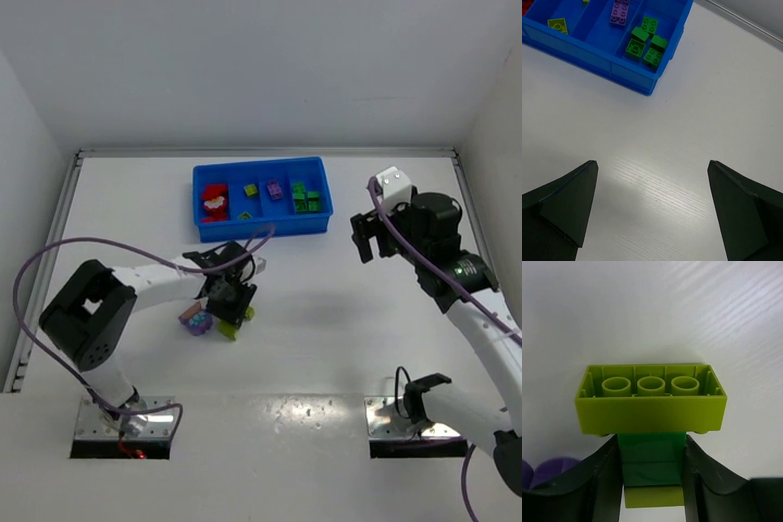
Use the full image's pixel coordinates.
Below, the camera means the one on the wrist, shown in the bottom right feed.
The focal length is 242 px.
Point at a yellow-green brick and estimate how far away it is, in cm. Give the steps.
Location: (651, 405)
Opposite edges: (575, 401), (726, 398)
Apparent span = √((726 − 575)² + (401 − 398)²) = 151 px
Real span ≈ 6.2 cm
Depth = focal length × real span / apparent span = 242 × 6.2 / 151 = 9.9 cm
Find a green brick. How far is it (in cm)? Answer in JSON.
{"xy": [651, 458], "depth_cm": 12.2}
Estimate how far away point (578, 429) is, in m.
0.14
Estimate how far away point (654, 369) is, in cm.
12.2
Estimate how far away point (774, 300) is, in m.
0.12
